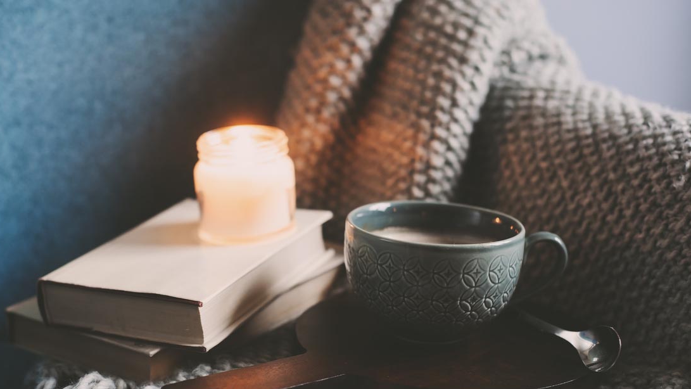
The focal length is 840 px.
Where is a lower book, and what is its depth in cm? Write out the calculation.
Location: (161, 353)
Edge pixels: (16, 344), (332, 289)
Size in the image = √((332 - 16)² + (344 - 289)²) = 321 px
Physical size ≈ 21.2 cm
Depth = focal length × physical size / size in the image = 840 × 21.2 / 321 = 55.5 cm
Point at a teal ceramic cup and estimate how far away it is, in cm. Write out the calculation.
Location: (436, 267)
Edge pixels: (346, 264), (563, 267)
Size in the image = √((563 - 346)² + (267 - 264)²) = 217 px
Physical size ≈ 13.0 cm
Depth = focal length × physical size / size in the image = 840 × 13.0 / 217 = 50.3 cm
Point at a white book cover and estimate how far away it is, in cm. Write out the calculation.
Location: (175, 256)
Edge pixels: (40, 280), (330, 216)
Size in the image = √((330 - 40)² + (280 - 216)²) = 297 px
Physical size ≈ 19.7 cm
Depth = focal length × physical size / size in the image = 840 × 19.7 / 297 = 55.7 cm
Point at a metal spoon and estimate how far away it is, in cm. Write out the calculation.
Location: (584, 342)
Edge pixels: (509, 310), (619, 356)
Size in the image = √((619 - 509)² + (356 - 310)²) = 119 px
Physical size ≈ 7.3 cm
Depth = focal length × physical size / size in the image = 840 × 7.3 / 119 = 51.5 cm
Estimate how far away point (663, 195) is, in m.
0.52
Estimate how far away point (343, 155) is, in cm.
68.9
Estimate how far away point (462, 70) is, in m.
0.62
